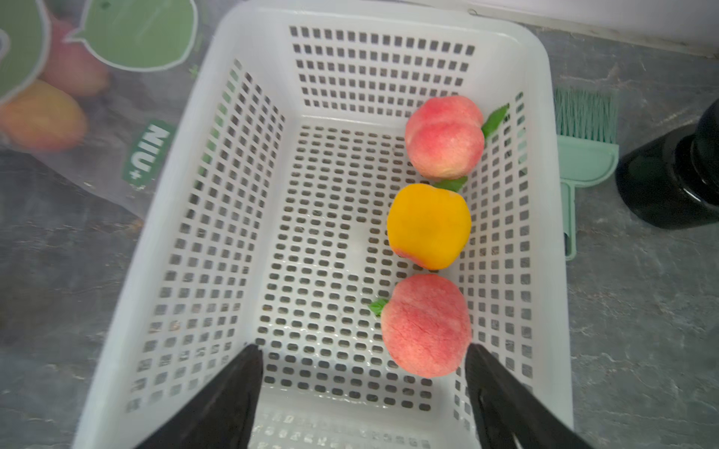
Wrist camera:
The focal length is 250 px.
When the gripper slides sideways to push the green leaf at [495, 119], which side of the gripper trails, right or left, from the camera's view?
left
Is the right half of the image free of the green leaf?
no
